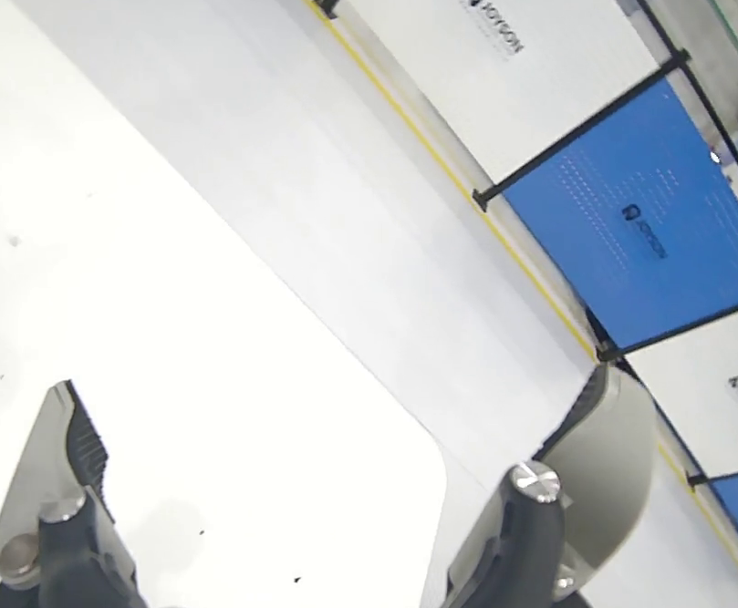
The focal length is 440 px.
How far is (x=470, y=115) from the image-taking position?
2735mm

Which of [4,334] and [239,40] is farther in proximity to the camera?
[239,40]

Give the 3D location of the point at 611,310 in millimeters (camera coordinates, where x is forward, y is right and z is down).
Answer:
(3081, 1585, 60)

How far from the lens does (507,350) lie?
7.364ft

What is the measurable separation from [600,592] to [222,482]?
217.6 centimetres

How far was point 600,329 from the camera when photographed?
3.246m

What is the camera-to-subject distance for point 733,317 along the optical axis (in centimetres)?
286.5

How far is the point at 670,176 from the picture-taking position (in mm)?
2594

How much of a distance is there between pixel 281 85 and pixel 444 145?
1.249 metres

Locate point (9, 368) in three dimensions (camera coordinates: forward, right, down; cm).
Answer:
(25.2, -23.5, 4.1)

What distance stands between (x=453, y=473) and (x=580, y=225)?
6.453 ft

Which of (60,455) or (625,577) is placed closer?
(60,455)

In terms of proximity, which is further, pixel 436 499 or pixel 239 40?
pixel 239 40

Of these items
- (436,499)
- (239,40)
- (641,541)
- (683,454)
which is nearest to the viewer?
(436,499)

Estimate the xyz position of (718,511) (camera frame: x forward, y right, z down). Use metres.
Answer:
(3.527, 2.822, 1.671)

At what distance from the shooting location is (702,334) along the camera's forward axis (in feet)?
9.753

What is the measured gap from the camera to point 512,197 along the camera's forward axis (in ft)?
9.540

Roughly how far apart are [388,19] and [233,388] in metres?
2.792

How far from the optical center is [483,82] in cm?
262.7

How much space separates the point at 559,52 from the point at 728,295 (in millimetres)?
1741

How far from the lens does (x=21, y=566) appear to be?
6.6 cm

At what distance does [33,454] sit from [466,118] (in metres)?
2.949

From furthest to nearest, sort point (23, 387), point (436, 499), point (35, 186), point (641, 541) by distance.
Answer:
point (641, 541) > point (436, 499) > point (35, 186) > point (23, 387)
